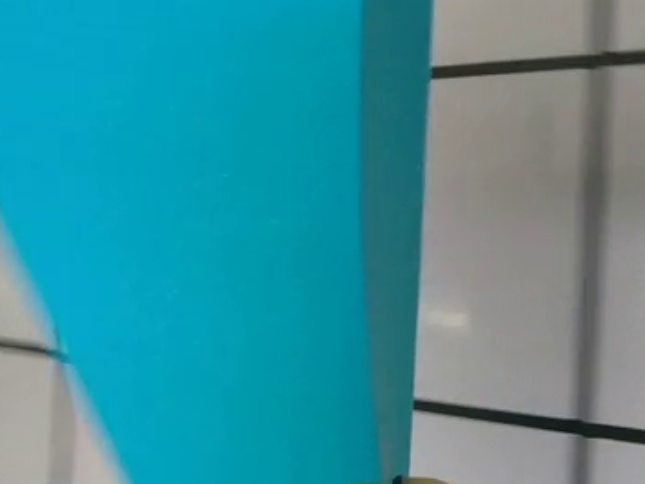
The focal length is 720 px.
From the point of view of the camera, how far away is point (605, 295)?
0.19 m

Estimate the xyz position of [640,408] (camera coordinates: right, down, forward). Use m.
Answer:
(0.083, 0.043, 0.180)

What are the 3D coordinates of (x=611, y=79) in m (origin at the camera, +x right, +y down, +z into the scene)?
(0.078, -0.044, 0.189)

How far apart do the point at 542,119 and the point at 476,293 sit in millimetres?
53

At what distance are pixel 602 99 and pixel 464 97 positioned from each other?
0.04 meters

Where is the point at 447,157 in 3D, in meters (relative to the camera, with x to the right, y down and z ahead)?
(0.038, -0.025, 0.212)

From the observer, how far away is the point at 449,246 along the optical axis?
0.21 meters

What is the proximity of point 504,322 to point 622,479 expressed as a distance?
0.05 meters

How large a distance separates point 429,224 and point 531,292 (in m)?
0.04

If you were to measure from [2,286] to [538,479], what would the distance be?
0.23m

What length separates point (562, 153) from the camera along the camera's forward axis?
195 millimetres

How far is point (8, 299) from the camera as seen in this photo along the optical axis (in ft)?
1.02

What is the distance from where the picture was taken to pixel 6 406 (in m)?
0.31

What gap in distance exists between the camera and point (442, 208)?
8.35 inches

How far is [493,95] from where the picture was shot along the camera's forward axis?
206 mm

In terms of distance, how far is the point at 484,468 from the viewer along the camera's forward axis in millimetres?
201

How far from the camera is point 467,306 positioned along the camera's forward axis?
0.21 metres
